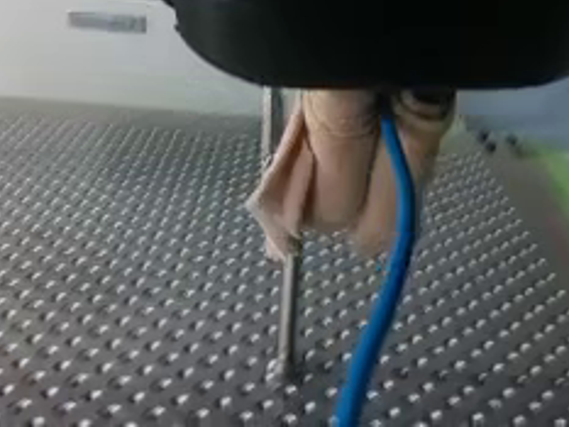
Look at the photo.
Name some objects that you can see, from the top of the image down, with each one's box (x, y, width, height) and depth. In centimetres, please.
metal rod: [261, 88, 42, 295], 33.0 cm
metal stand: [274, 242, 29, 141], 37.5 cm

